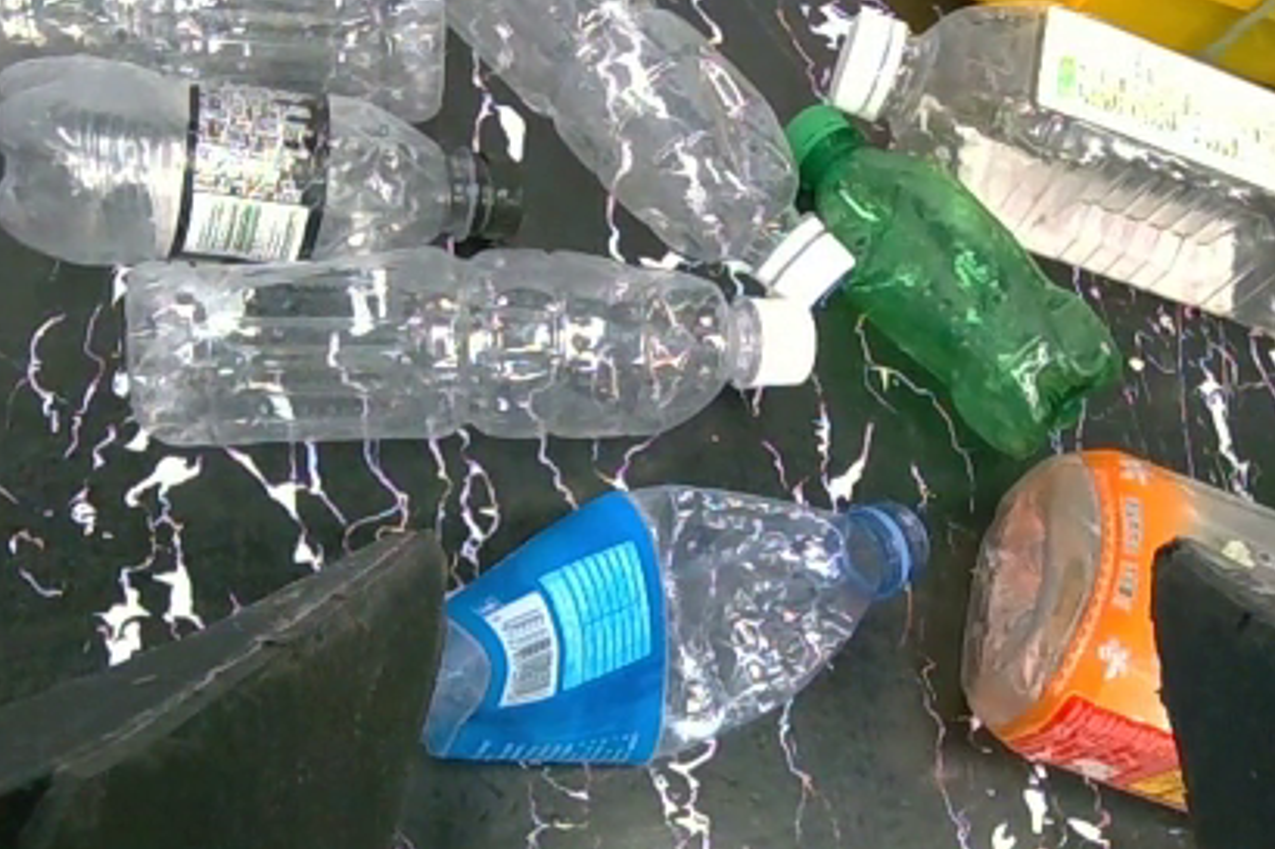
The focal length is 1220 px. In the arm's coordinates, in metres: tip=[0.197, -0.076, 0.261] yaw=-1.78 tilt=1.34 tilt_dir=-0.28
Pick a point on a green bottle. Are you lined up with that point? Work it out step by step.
Green bottle: pixel (959, 284)
Spot straight below the gripper: (538, 822)
Offset right in the image ≈ 0.124 m
Offset up in the image ≈ 0.186 m
Image right, in the arm's axes = (cos(yaw), sin(yaw)) = (cos(-1.78), sin(-1.78)) = (-0.208, -0.978)
Image up, in the arm's axes = (-sin(yaw), cos(yaw)) = (0.978, -0.208)
Move = offset right * image right + offset up * image up = 0.124 * (-0.208, -0.978) + 0.186 * (0.978, -0.208) = (0.156, -0.160) m
Target = tip + move = (0.197, -0.076) + (0.156, -0.160) = (0.353, -0.236) m
Length of the move = sqrt(0.156^2 + (-0.160)^2) = 0.223 m
Lined up (within 0.02 m)? 0.223 >= 0.02, so no
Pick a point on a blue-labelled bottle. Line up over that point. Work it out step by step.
Blue-labelled bottle: pixel (651, 626)
Spot straight below the gripper: (538, 822)
Offset right in the image ≈ 0.021 m
Offset up in the image ≈ 0.049 m
Image right, in the arm's axes = (cos(yaw), sin(yaw)) = (cos(-1.78), sin(-1.78)) = (-0.208, -0.978)
Image up, in the arm's axes = (-sin(yaw), cos(yaw)) = (0.978, -0.208)
Move = offset right * image right + offset up * image up = 0.021 * (-0.208, -0.978) + 0.049 * (0.978, -0.208) = (0.044, -0.031) m
Target = tip + move = (0.197, -0.076) + (0.044, -0.031) = (0.241, -0.107) m
Length of the move = sqrt(0.044^2 + (-0.031)^2) = 0.054 m
Already lined up (within 0.02 m)? 0.054 >= 0.02, so no
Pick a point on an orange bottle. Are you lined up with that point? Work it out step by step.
Orange bottle: pixel (1114, 626)
Spot straight below the gripper: (538, 822)
Offset right in the image ≈ 0.151 m
Offset up in the image ≈ 0.051 m
Image right, in the arm's axes = (cos(yaw), sin(yaw)) = (cos(-1.78), sin(-1.78)) = (-0.208, -0.978)
Image up, in the arm's axes = (-sin(yaw), cos(yaw)) = (0.978, -0.208)
Move = offset right * image right + offset up * image up = 0.151 * (-0.208, -0.978) + 0.051 * (0.978, -0.208) = (0.018, -0.158) m
Target = tip + move = (0.197, -0.076) + (0.018, -0.158) = (0.215, -0.234) m
Length of the move = sqrt(0.018^2 + (-0.158)^2) = 0.159 m
Lined up (within 0.02 m)? 0.159 >= 0.02, so no
